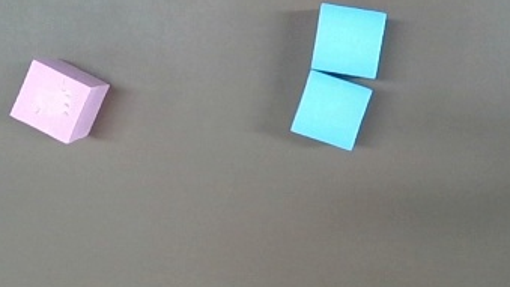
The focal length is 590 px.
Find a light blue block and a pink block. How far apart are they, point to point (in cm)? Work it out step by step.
Light blue block: pixel (346, 47), depth ~ 53.2 cm
Pink block: pixel (59, 99), depth ~ 55.3 cm
Difference across the image ~ 27.3 cm
Depth difference = 55.3 - 53.2 = 2.1 cm
Distance = sqrt(difference across the image**2 + depth difference**2) = sqrt(27.3**2 + 2.1**2) = 27.4 cm
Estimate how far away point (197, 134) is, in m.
0.611
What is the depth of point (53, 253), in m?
0.636
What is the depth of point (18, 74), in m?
0.612
